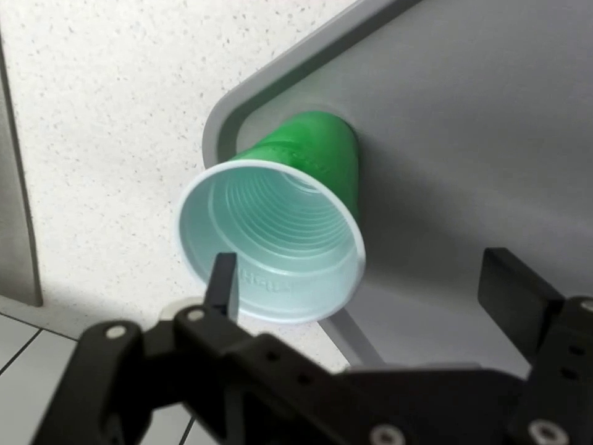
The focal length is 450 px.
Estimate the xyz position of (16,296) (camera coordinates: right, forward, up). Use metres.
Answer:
(-0.305, 0.478, -0.080)

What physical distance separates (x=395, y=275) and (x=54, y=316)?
373 mm

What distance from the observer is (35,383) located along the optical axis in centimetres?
44.6

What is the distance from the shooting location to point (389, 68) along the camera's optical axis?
26.8cm

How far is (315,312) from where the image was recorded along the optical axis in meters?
0.224

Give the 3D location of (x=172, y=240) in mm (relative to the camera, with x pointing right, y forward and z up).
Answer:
(-107, 382, -15)

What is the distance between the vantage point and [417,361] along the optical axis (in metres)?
0.374

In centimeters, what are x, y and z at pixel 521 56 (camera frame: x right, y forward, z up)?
(11.9, 24.8, 8.8)

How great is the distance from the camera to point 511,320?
0.472ft

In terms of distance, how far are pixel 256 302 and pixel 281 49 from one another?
155 mm

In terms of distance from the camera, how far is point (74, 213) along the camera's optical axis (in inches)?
15.59

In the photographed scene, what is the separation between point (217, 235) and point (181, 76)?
0.132 metres

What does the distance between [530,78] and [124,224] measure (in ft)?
1.039

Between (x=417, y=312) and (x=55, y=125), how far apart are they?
31.7 centimetres

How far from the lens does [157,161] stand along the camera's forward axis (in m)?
0.343

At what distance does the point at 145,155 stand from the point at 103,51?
78mm

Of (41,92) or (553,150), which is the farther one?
(41,92)

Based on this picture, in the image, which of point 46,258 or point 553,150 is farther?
point 46,258

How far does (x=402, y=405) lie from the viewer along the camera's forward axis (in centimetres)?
8.8

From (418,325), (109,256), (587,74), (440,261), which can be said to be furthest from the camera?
(109,256)

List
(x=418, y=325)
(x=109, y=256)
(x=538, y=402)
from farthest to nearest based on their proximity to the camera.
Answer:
(x=109, y=256), (x=418, y=325), (x=538, y=402)

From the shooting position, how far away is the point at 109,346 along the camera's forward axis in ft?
0.330

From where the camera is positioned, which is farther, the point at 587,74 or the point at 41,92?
the point at 41,92
